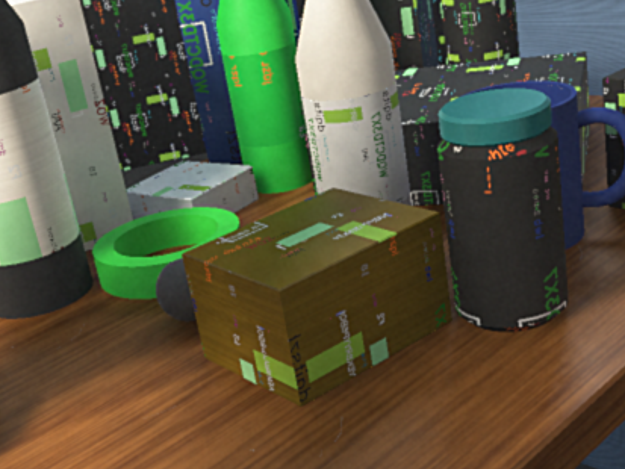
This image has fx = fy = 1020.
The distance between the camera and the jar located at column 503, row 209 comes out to 52.9cm.
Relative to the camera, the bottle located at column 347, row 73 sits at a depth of 61.9cm.
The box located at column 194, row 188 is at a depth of 79.3cm.
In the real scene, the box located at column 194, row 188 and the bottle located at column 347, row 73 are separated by 21.6cm, point to point.
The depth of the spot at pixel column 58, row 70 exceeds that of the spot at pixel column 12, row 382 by 14.1cm.
